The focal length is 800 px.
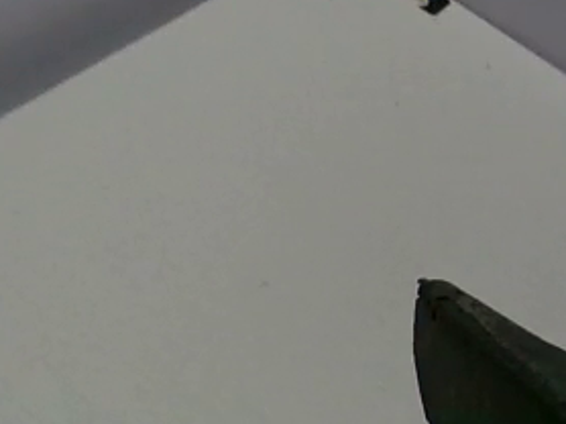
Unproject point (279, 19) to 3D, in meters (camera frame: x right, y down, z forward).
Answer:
(-0.003, -0.135, 0.561)

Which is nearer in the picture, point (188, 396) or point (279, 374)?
point (188, 396)

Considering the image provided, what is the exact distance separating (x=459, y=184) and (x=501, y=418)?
1.362 feet

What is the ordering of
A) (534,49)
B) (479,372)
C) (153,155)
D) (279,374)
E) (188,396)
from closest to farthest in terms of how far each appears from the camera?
(479,372), (188,396), (279,374), (153,155), (534,49)

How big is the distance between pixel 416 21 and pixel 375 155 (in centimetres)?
16.4

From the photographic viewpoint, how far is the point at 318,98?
1.704ft

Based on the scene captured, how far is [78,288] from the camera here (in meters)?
0.372

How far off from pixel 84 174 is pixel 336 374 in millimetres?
165

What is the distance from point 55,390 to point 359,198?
21.3cm

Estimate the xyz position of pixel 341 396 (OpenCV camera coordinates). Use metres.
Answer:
(0.027, 0.087, 0.383)

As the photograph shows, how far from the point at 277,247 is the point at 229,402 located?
0.319 ft

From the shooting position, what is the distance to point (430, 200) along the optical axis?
1.608 ft

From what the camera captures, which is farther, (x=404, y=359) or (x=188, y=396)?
(x=404, y=359)

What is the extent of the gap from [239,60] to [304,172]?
0.321ft

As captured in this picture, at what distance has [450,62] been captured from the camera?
0.593m

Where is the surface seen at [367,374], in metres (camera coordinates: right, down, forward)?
(0.041, 0.079, 0.397)

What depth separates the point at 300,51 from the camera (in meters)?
0.544

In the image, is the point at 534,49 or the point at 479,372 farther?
the point at 534,49

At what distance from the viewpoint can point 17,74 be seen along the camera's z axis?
47.3cm

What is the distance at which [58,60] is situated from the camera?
0.500 meters

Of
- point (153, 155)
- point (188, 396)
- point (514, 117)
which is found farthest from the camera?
point (514, 117)

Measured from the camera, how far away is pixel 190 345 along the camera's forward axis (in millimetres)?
374

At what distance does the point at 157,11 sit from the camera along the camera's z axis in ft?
1.868
